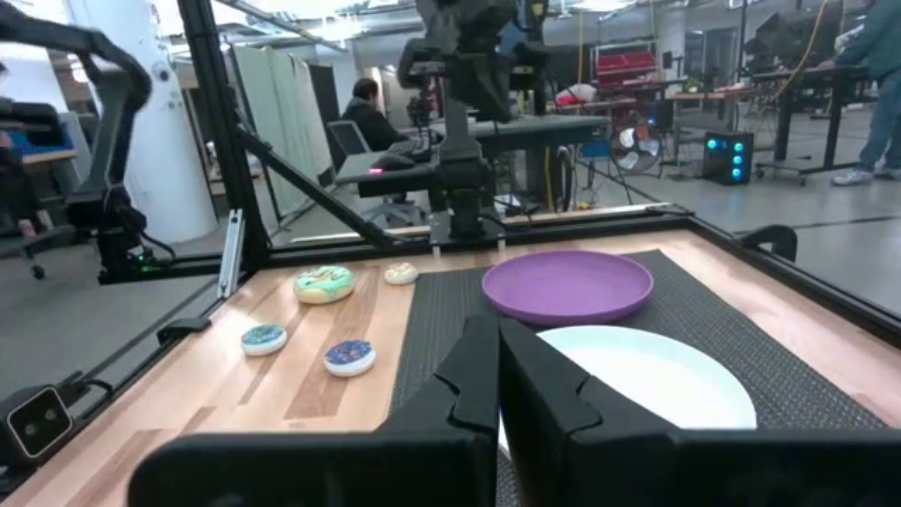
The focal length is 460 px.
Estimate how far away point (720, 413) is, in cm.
32.3
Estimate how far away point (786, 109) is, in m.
3.645
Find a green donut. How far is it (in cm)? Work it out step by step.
Location: (324, 286)
Edges: (294, 285), (352, 285)
Span in pixels = 352 - 294 = 58 px
Actual span ~ 7.8 cm
Distance = focal length * actual span / span in pixels = 460 * 7.8 / 58 = 61.9 cm
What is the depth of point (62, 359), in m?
2.268
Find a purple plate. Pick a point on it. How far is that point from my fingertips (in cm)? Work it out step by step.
Where the fingertips would meet: pixel (495, 334), depth ~ 10.9 cm
Purple plate: pixel (573, 288), depth ~ 55.9 cm
Forward = object depth - fingertip depth = 55.9 - 10.9 = 45.0 cm
Right of the fingertips ~ 13.9 cm
Down from the fingertips ~ 2.0 cm
Distance = sqrt(forward**2 + right**2 + down**2) = sqrt(45.0**2 + 13.9**2 + 2.0**2) = 47.1 cm
